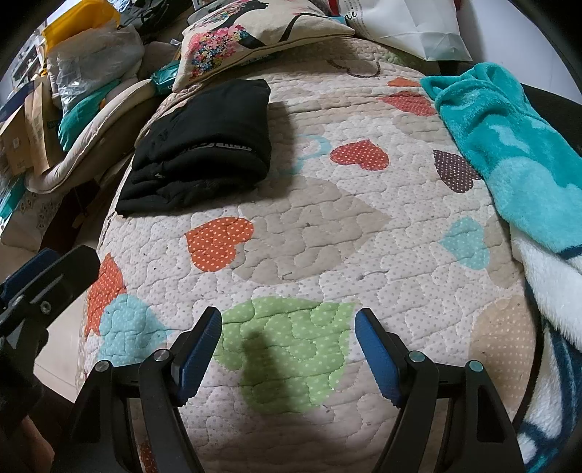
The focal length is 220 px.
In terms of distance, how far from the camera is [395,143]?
225mm

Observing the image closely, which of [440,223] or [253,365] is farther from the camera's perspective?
[440,223]

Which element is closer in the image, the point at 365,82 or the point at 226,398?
the point at 226,398

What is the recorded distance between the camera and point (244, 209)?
0.20 meters

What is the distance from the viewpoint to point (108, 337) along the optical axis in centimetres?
14.4

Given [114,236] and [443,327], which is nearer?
[443,327]

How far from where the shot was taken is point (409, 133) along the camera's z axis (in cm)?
23.1

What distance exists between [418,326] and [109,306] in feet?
0.87

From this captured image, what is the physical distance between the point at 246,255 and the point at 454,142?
29.6 cm

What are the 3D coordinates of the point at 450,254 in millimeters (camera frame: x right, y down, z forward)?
(133, 3, 148)

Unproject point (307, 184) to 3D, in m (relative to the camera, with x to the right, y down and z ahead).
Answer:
(0.019, -0.063, 0.208)

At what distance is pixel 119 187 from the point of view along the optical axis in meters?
0.28

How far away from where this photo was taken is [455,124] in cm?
19.1

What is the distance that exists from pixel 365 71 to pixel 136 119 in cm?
55.4

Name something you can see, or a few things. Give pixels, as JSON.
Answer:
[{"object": "teal fleece blanket", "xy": [509, 146]}]

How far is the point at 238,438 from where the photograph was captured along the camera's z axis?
0.10 metres

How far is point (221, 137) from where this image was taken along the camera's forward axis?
0.17 meters

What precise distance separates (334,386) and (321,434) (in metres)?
0.03
